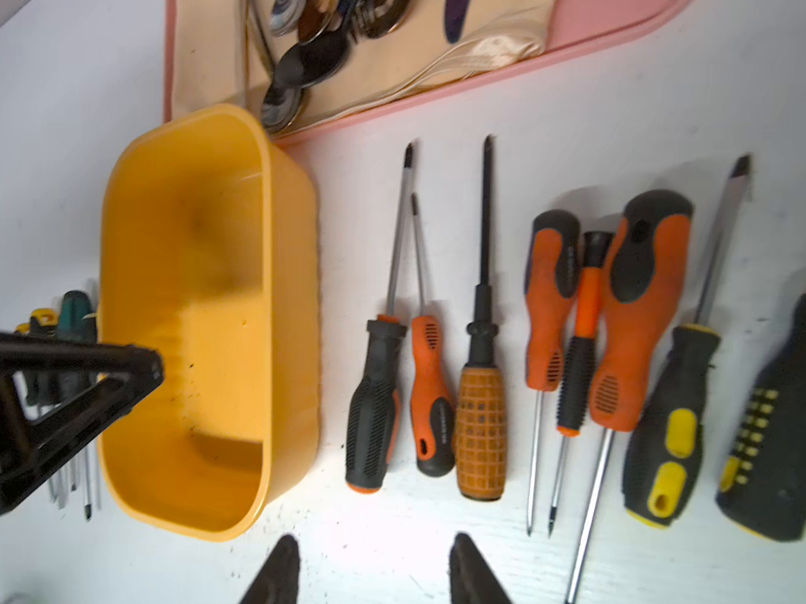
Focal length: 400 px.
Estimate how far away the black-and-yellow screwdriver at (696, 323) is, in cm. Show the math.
Physical size ≈ 15.6 cm
Edge pixels: (647, 523), (738, 158)
Size in pixels = sqrt((738 - 647)^2 + (523 - 158)^2) = 376 px
Distance = focal length * physical size / size in pixels = 400 * 15.6 / 376 = 16.6 cm
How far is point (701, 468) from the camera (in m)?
0.186
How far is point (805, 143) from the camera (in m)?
0.172
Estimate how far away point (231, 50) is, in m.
0.320
